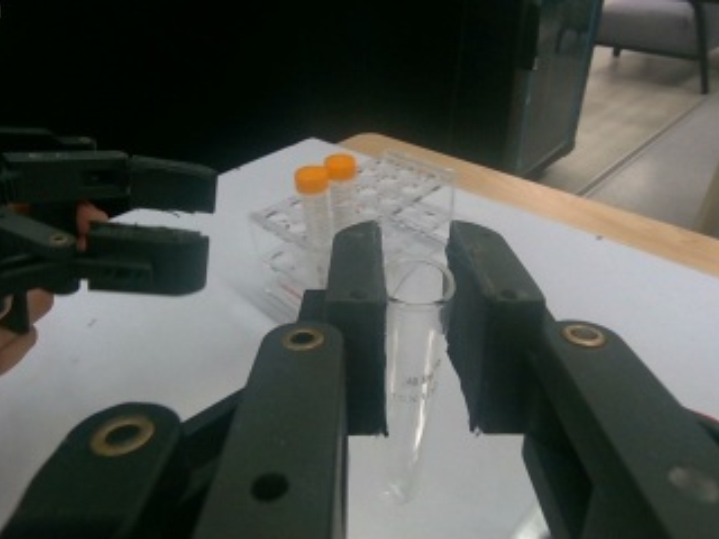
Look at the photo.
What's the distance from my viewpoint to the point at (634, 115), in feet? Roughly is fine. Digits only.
8

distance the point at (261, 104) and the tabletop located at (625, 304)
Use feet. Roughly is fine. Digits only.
4

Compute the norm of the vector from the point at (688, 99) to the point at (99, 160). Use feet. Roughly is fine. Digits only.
11

